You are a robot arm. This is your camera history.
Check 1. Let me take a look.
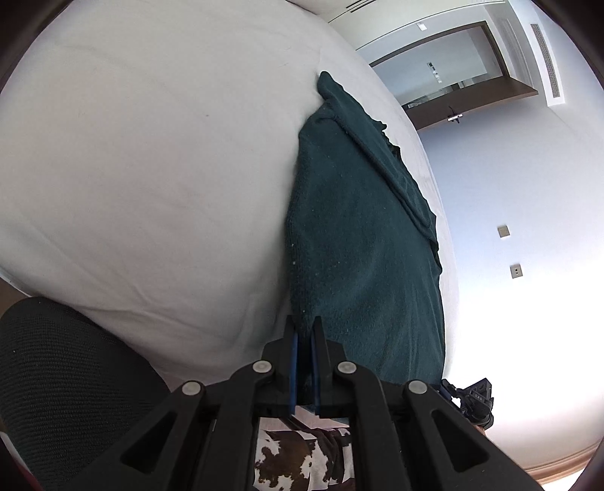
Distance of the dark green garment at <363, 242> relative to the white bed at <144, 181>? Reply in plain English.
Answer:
I'd say 225 millimetres.
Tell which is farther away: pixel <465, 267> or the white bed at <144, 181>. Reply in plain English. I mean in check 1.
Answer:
It would be pixel <465, 267>.
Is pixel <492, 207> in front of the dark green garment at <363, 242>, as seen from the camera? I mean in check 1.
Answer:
No.
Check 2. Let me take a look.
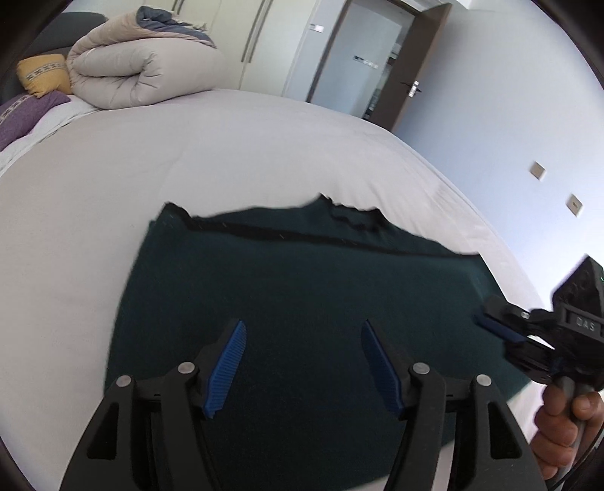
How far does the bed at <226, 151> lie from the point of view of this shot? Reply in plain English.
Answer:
Somewhere near 364 millimetres.
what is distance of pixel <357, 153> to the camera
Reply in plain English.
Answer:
About 558 millimetres.
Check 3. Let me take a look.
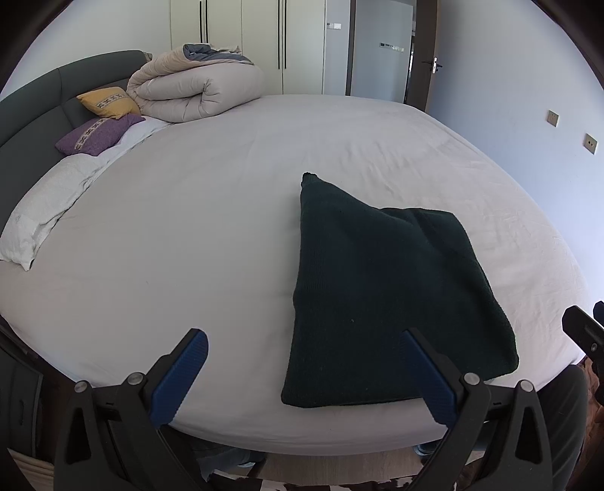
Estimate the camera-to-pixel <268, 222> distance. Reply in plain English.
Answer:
It's 332 millimetres away.
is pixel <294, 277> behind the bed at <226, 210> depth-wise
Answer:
No.
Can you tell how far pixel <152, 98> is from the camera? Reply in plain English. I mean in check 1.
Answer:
Roughly 108 millimetres.
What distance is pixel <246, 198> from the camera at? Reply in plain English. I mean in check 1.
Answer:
Looks like 155 millimetres.
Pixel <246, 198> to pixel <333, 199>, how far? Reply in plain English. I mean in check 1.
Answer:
Just about 110 millimetres.
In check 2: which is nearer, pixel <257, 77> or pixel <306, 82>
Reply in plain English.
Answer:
Looks like pixel <257, 77>.
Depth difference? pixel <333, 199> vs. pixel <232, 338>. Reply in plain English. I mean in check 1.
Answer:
Pixel <333, 199> is farther by 111 millimetres.
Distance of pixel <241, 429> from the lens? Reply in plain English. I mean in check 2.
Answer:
105 millimetres from the camera.
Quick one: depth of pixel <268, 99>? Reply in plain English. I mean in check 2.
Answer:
Its depth is about 935 millimetres.
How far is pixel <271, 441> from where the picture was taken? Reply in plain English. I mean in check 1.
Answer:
Pixel <271, 441> sits about 192 millimetres away.
